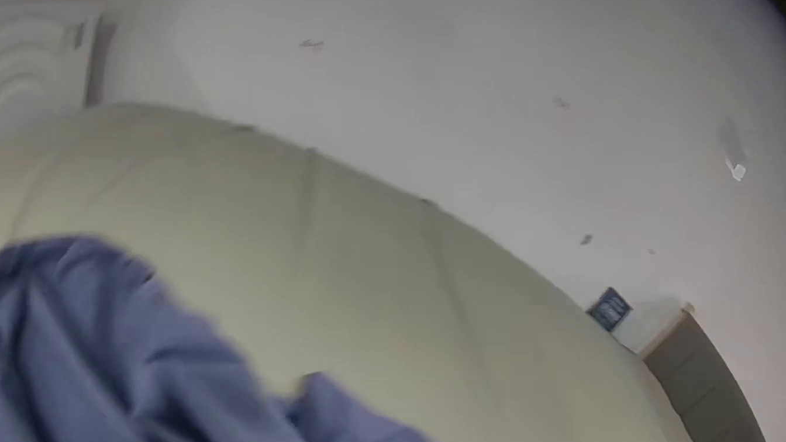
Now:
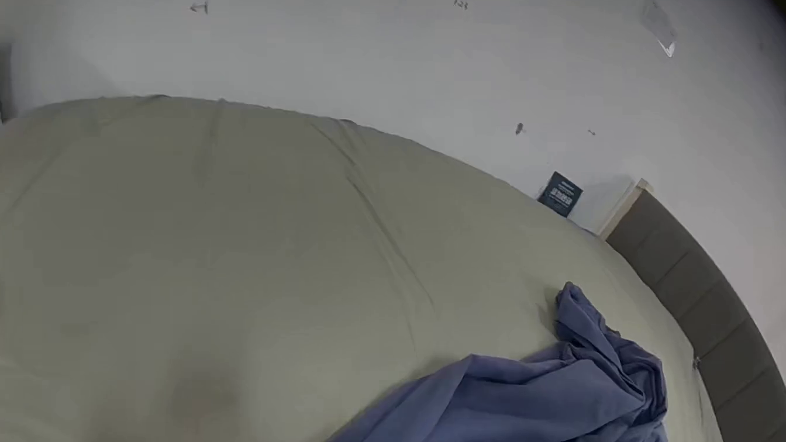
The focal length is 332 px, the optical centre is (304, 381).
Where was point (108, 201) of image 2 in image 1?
[195, 244]
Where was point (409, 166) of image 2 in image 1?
[488, 268]
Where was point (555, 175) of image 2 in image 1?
[609, 290]
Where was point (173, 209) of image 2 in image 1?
[269, 277]
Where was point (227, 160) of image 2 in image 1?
[324, 227]
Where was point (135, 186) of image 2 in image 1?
[227, 233]
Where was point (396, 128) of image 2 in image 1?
[472, 219]
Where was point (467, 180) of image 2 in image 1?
[535, 290]
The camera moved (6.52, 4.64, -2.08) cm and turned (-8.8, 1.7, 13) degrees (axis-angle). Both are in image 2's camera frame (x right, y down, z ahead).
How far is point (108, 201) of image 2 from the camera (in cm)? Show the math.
In image 1: (195, 244)
Lens distortion: too large to triangulate
Depth by eye ≈ 27.1 cm
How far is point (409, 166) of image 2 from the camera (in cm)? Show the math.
In image 1: (488, 268)
Lens distortion: too large to triangulate
Depth by eye ≈ 53.2 cm
